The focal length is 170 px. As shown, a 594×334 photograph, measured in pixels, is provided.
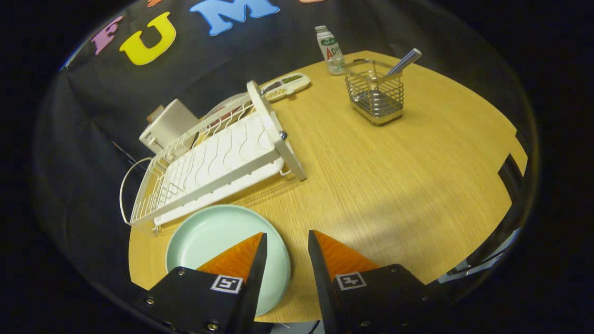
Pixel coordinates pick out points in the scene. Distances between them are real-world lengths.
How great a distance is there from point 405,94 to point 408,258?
41.3 centimetres

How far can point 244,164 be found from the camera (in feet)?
0.651

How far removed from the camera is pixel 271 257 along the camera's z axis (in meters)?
0.185

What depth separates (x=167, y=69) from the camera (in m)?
0.495

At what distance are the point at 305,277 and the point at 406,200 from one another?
16.1 centimetres

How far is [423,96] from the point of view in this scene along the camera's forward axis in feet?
1.009

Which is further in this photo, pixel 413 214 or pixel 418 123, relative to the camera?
pixel 418 123

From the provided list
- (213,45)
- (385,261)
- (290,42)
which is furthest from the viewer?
(290,42)

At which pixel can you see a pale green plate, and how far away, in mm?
[214, 236], 238 mm

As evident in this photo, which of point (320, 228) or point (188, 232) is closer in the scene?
point (320, 228)

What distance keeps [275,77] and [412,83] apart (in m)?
0.625

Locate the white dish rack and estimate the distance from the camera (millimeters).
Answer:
(219, 160), 378 millimeters

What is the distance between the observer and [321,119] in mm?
374

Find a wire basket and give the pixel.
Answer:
(374, 94)

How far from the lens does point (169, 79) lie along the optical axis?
0.539m

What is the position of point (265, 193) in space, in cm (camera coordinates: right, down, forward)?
(-5.2, 5.0, 27.8)

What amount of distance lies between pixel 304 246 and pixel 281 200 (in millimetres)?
91

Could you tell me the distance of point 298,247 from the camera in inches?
7.53

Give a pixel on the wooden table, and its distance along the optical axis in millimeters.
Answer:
(393, 181), 209 millimeters

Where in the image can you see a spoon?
(402, 61)

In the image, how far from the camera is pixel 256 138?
0.379m

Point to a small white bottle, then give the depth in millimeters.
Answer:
[329,50], 385 millimeters

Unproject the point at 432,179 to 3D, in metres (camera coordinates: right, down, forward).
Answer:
(0.189, 0.020, 0.184)
